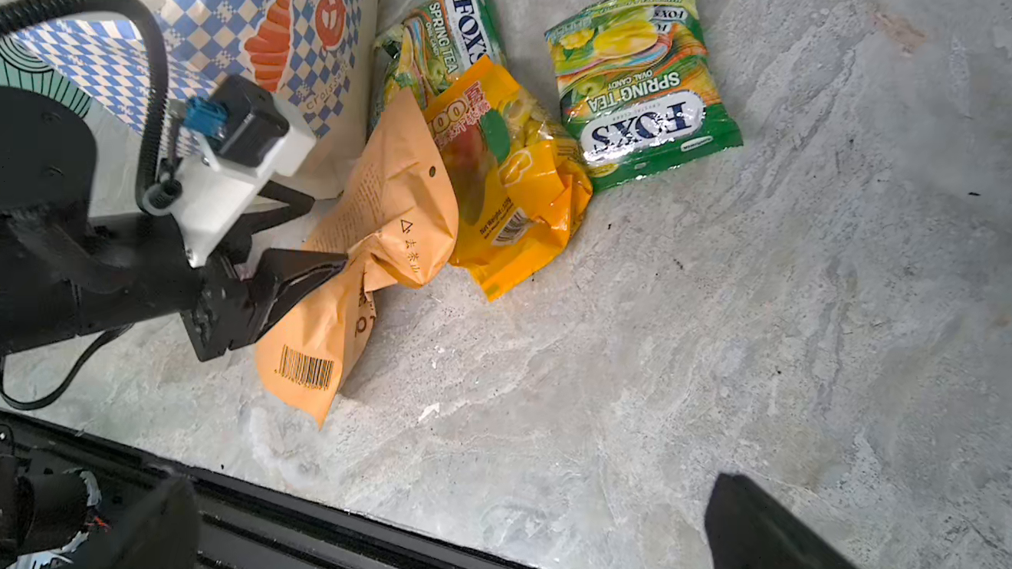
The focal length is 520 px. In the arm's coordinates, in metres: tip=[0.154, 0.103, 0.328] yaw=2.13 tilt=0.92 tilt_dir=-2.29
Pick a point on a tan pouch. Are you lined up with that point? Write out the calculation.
Tan pouch: pixel (379, 202)
Going straight down, the gripper lands at: (603, 456)
Error right in the picture ≈ -0.143 m
Error up in the picture ≈ 0.175 m
Picture right, in the arm's axes = (cos(yaw), sin(yaw)) = (cos(2.13), sin(2.13)) = (-0.531, 0.848)
Picture up, in the arm's axes = (-sin(yaw), cos(yaw)) = (-0.848, -0.531)
Move = error right × picture right + error up × picture up = -0.143 × (-0.531, 0.848) + 0.175 × (-0.848, -0.531) = (-0.072, -0.214) m
New position = tip + move = (0.154, 0.103) + (-0.072, -0.214) = (0.082, -0.111) m
Length of the move = √((-0.072)² + (-0.214)²) = 0.226 m
Lined up (within 0.02 m)? 0.226 ≥ 0.02, so no
